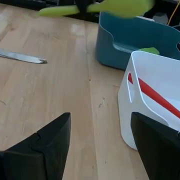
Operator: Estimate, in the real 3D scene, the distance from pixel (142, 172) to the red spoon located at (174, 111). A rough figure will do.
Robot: 5 in
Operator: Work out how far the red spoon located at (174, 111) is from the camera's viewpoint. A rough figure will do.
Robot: 11 in
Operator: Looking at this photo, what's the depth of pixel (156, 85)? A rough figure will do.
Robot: 12 in
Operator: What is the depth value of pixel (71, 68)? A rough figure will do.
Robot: 13 in
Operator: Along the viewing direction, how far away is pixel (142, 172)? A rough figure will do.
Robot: 8 in
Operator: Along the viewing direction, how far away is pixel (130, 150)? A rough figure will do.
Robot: 9 in
